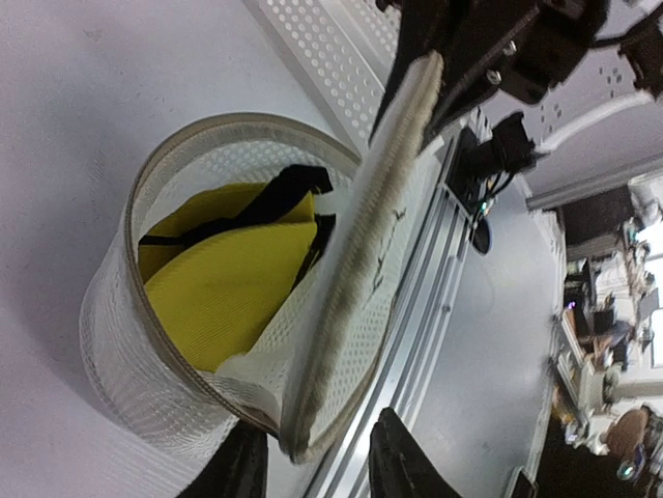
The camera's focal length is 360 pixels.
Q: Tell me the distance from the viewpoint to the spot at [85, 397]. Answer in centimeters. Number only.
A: 19.3
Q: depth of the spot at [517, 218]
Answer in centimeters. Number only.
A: 69.6
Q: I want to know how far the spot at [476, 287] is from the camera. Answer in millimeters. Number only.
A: 510
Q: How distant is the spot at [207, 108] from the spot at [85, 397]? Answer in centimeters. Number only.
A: 27.0
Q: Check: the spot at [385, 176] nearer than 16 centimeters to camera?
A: yes
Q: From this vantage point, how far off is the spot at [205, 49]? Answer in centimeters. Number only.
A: 32.2
